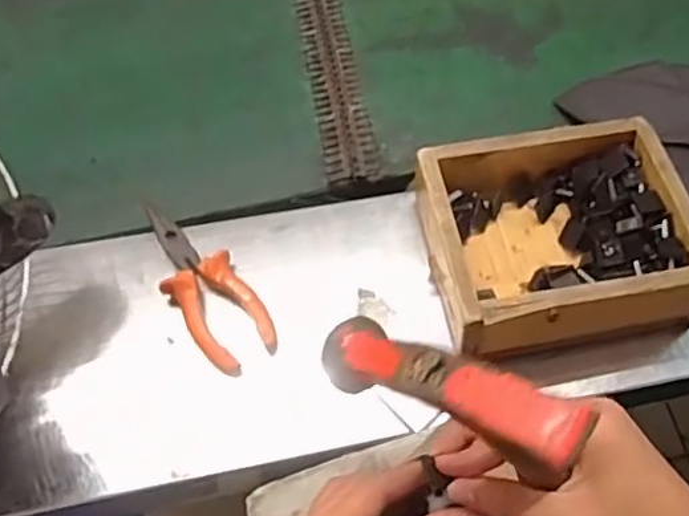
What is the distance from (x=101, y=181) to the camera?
0.65m

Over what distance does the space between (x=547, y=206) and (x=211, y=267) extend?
0.26m

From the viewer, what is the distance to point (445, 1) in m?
0.75

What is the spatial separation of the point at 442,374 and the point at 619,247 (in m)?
0.26

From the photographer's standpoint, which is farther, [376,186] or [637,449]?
[376,186]

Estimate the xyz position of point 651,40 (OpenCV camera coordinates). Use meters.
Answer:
(0.303, -0.216, 0.708)

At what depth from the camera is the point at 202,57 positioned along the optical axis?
29.05 inches

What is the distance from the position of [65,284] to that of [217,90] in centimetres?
24.5

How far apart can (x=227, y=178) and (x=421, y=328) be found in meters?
0.23

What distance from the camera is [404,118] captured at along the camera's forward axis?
650 mm

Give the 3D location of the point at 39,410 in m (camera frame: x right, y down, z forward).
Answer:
(-0.199, 0.100, 0.516)

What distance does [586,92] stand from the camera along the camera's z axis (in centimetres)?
65.8

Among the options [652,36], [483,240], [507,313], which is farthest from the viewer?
[652,36]

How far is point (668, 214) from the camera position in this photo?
0.51m

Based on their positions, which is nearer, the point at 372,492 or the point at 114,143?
the point at 372,492

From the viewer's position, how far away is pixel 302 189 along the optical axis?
0.63 metres

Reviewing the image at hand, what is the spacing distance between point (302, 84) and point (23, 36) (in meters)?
0.29

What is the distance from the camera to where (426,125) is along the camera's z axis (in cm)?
64.3

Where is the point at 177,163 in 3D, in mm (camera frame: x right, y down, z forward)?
(-143, -82, 663)

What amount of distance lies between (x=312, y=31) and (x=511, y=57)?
0.638 feet

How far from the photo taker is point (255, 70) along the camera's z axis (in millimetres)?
717

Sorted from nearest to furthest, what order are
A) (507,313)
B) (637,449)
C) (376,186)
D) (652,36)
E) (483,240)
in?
(637,449) < (507,313) < (483,240) < (376,186) < (652,36)

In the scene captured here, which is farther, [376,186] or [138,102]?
[138,102]
